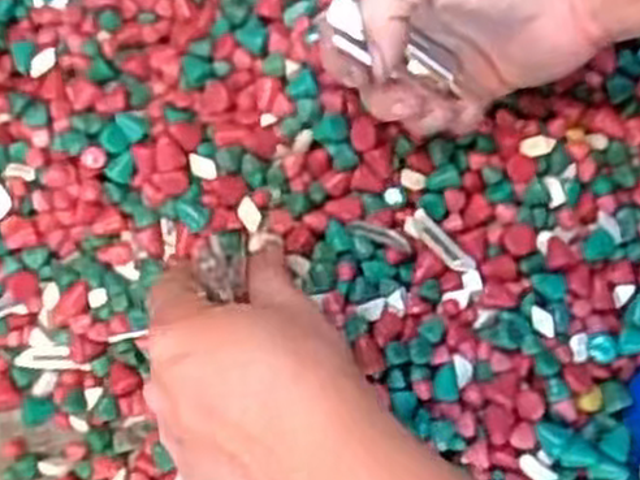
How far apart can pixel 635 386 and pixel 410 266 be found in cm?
11.7

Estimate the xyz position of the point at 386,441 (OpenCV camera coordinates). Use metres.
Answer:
(0.023, 0.068, 0.350)

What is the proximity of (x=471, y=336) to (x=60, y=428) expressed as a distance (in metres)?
0.20

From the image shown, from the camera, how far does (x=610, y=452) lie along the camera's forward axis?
0.45 metres

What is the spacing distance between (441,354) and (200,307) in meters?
0.12

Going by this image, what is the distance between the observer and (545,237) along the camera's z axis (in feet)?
1.55

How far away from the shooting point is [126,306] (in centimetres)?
49.1

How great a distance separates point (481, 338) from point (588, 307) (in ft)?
0.17

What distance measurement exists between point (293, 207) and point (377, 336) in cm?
7.7

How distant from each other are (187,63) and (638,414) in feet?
0.86

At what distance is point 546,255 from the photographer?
0.47 meters

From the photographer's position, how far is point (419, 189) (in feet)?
1.57

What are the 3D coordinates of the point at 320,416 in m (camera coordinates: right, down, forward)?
(0.000, 0.060, 0.355)

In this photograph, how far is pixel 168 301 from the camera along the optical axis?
0.40 metres

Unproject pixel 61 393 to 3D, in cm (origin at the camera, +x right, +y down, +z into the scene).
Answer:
(-12.1, 7.2, 49.0)

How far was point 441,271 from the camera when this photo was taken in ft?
1.54

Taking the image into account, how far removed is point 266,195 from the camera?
47.8 cm

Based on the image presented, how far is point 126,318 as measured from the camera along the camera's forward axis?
0.49 meters
